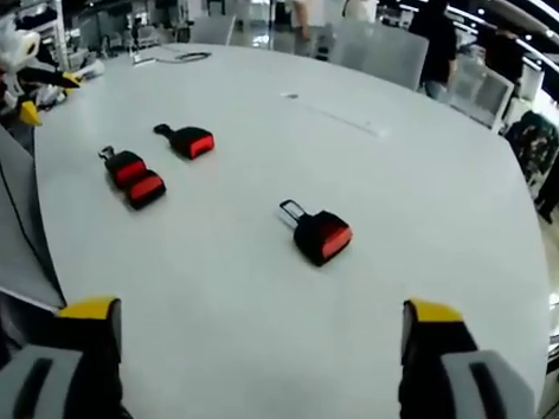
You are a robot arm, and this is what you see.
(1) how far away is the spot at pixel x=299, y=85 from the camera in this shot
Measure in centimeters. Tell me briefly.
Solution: The range from the camera to the spot at pixel x=299, y=85 is 70.4cm.
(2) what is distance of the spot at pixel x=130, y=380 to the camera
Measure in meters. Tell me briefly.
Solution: From the lens, the spot at pixel x=130, y=380 is about 0.144m away.
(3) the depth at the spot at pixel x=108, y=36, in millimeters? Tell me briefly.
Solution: The spot at pixel x=108, y=36 appears at a camera distance of 3720mm.
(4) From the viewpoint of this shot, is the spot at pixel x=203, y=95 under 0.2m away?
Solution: no
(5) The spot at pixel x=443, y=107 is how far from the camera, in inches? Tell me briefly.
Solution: Seen from the camera, the spot at pixel x=443, y=107 lies at a depth of 31.6in.
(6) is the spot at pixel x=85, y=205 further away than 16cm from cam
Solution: yes
